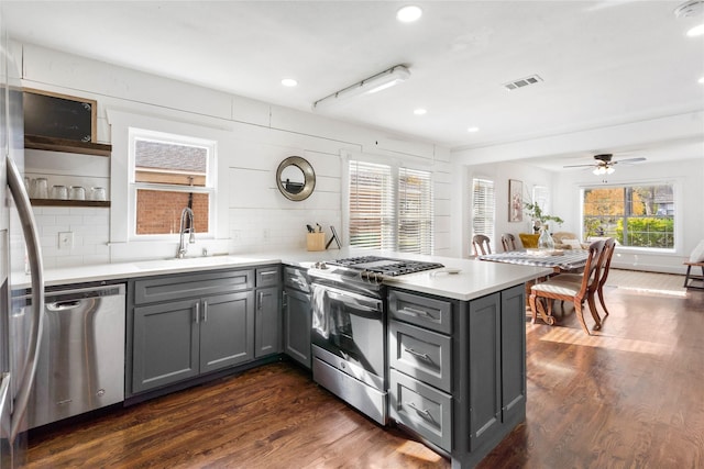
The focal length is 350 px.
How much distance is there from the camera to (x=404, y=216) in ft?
16.8

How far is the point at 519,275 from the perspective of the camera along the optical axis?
2123 millimetres

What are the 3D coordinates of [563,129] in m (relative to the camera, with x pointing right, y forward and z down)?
(2.75, 4.54, -1.37)

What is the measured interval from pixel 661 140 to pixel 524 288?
3.45 m

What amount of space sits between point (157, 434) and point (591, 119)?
5.13 meters

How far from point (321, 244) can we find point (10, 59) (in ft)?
9.86

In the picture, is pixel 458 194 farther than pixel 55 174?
Yes

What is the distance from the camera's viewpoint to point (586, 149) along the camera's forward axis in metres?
4.52

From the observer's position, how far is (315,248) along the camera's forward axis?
12.5 feet

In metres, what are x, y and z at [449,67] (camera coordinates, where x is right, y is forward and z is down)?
(0.78, 2.79, -1.33)

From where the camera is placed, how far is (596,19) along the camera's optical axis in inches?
83.3

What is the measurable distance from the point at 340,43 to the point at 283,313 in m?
2.14

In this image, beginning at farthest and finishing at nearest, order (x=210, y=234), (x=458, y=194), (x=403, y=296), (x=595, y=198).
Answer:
(x=595, y=198) → (x=458, y=194) → (x=210, y=234) → (x=403, y=296)

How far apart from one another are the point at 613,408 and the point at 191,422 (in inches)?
106

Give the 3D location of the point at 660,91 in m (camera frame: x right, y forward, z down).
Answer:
(2.89, 3.28, -1.34)

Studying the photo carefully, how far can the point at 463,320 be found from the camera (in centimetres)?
168

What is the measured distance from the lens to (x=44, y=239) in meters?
2.48

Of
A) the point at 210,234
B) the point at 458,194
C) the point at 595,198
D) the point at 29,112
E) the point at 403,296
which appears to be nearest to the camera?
the point at 403,296

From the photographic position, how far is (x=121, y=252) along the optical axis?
2801mm

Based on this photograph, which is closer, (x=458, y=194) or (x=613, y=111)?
(x=613, y=111)

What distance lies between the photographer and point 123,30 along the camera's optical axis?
2.27m

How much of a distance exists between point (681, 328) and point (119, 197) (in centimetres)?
574

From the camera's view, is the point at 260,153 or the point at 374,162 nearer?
the point at 260,153
